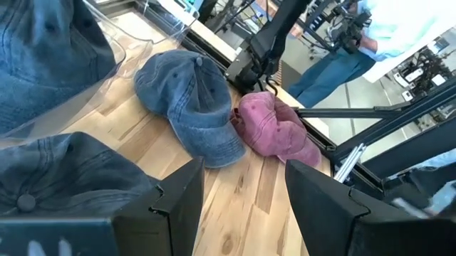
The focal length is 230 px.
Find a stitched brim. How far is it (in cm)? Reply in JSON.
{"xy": [214, 143], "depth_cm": 44.8}
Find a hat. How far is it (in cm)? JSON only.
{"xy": [181, 88], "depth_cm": 40.8}
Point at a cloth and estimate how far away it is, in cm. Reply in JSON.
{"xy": [58, 55], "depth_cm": 27.6}
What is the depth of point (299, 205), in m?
0.091
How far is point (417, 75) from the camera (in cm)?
463.6
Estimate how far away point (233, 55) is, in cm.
77.5
